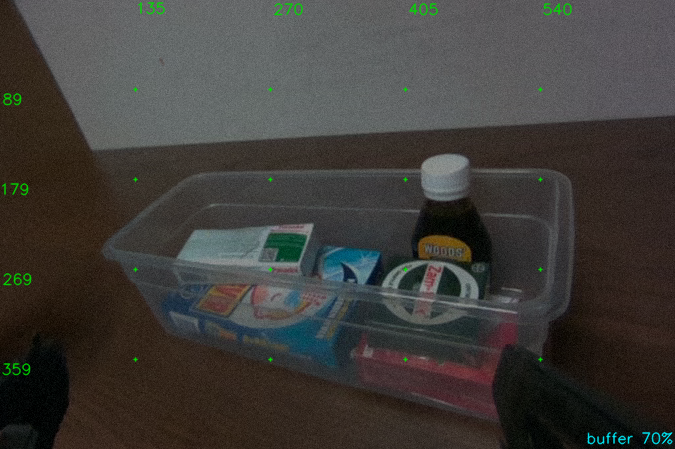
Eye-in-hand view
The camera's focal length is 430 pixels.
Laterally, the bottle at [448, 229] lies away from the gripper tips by 109 mm right.
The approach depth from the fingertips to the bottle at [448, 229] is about 185 mm.
